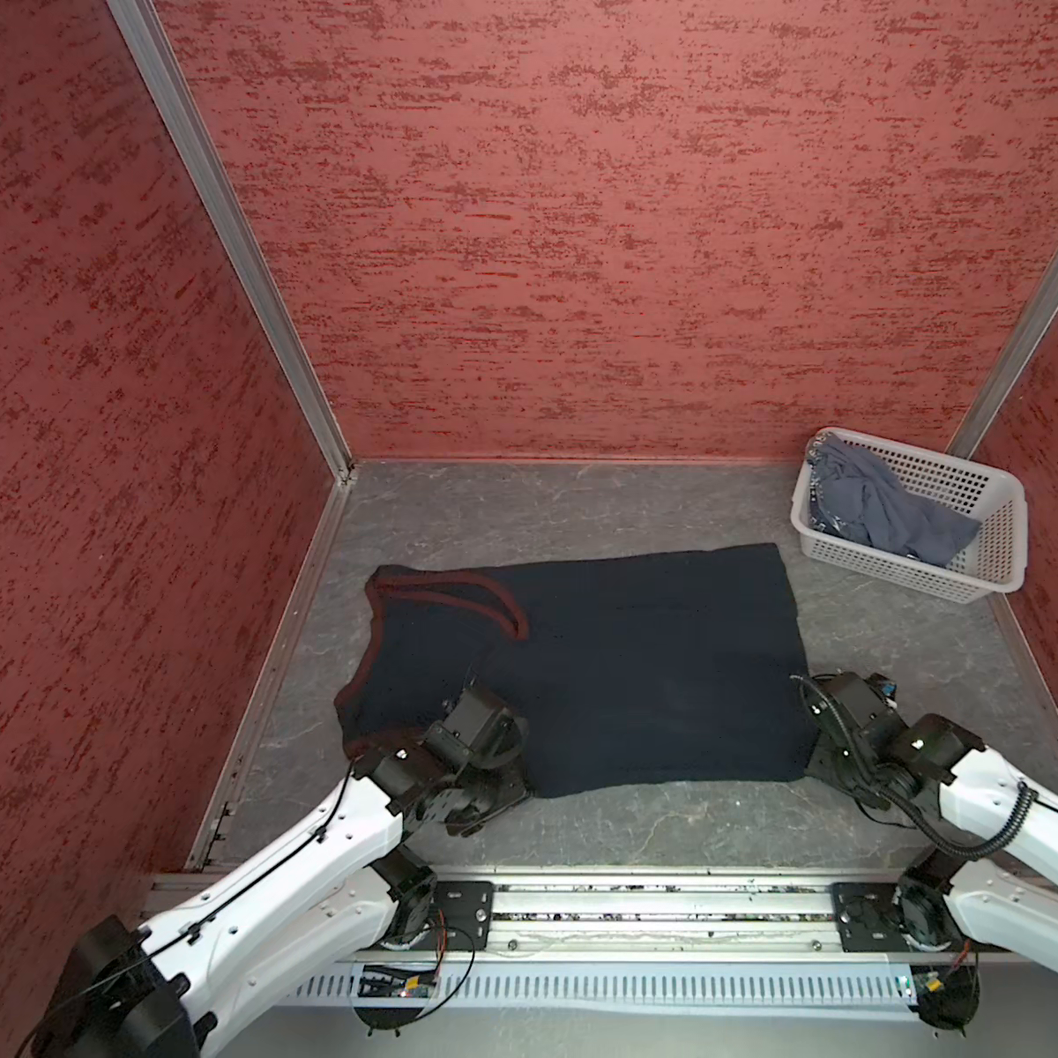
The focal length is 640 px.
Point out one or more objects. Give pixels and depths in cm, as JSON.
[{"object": "white plastic laundry basket", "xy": [877, 510], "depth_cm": 104.5}, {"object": "aluminium mounting rail", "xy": [574, 912], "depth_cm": 76.6}, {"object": "grey blue tank top", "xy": [850, 495], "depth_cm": 103.8}]
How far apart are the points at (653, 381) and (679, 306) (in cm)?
15.5
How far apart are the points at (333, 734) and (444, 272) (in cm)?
68.9
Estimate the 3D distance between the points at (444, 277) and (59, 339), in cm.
48.3
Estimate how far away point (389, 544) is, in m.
1.113
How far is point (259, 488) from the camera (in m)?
1.000
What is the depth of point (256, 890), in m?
0.466
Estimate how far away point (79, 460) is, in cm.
66.1
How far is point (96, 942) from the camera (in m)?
0.419
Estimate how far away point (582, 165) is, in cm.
84.5
